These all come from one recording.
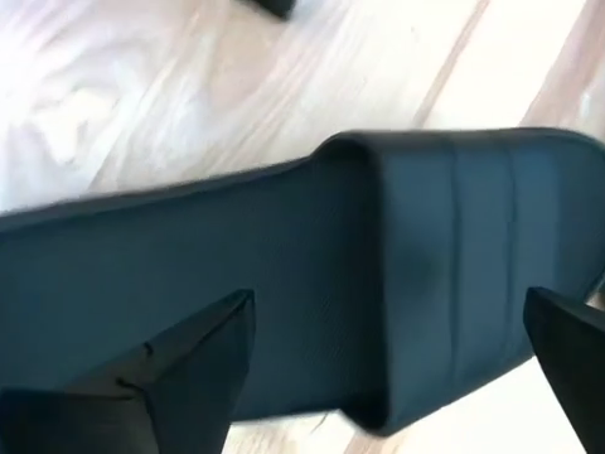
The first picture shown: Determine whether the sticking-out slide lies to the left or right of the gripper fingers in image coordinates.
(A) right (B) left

(B) left

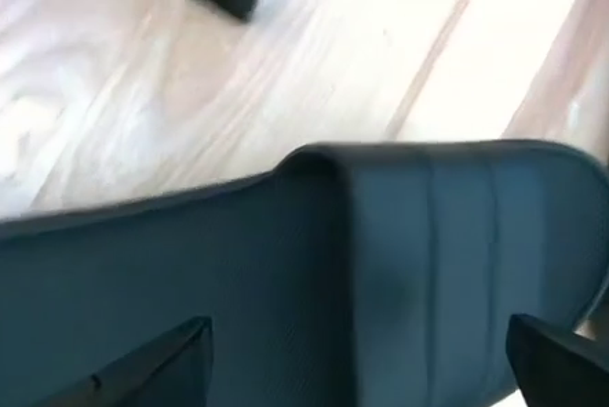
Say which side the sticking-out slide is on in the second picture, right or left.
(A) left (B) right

(A) left

